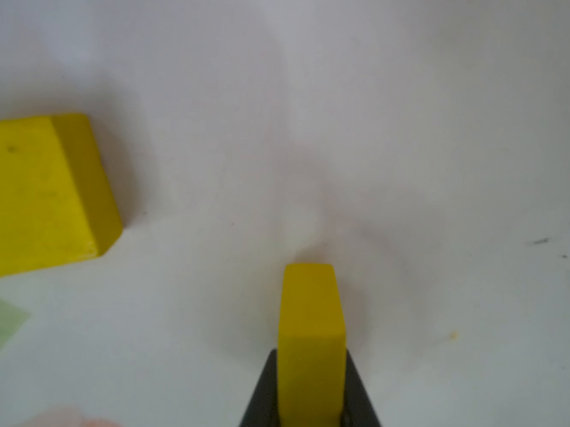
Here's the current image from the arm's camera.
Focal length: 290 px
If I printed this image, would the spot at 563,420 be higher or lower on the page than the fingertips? Lower
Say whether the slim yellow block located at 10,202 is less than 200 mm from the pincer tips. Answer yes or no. Yes
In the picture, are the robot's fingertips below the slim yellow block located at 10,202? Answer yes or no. Yes
